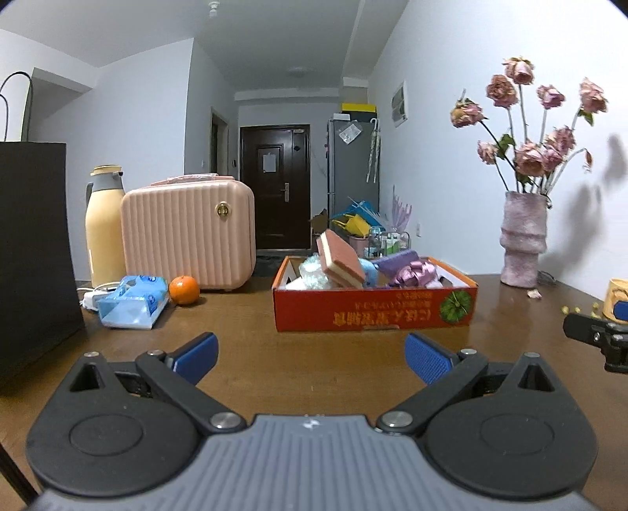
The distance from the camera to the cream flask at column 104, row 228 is 57 cm.
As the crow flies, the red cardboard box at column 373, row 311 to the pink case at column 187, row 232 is 40 cm.
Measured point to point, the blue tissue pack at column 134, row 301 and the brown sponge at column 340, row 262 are 34 cm apart.
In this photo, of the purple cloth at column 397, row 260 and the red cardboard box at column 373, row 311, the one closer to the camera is the red cardboard box.
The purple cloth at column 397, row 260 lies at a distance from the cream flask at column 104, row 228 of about 66 cm.
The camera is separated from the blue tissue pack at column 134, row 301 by 41 cm.
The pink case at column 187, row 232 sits 57 cm from the camera.
